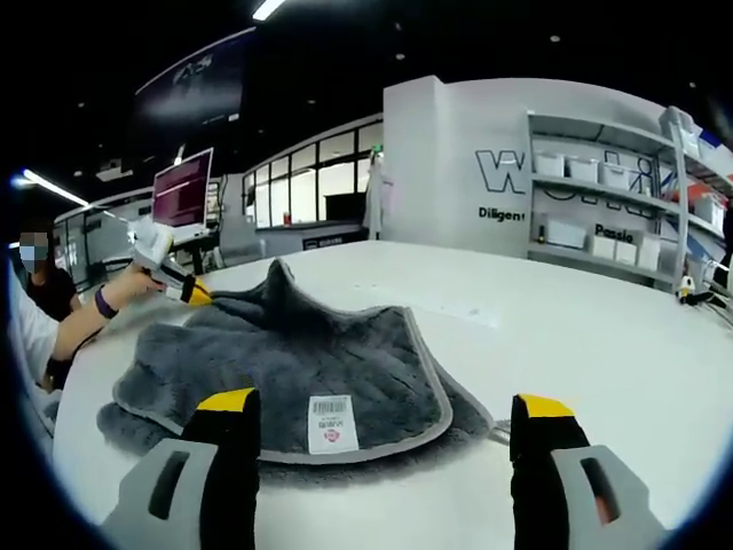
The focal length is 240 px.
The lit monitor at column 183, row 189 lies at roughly 0.512 m from the camera.
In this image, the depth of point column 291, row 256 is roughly 0.823 m.
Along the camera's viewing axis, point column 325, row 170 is 4.223 m out.
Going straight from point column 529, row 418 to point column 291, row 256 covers 0.858 m.
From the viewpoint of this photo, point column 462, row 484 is 0.102 m away.
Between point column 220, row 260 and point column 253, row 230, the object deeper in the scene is point column 253, row 230.
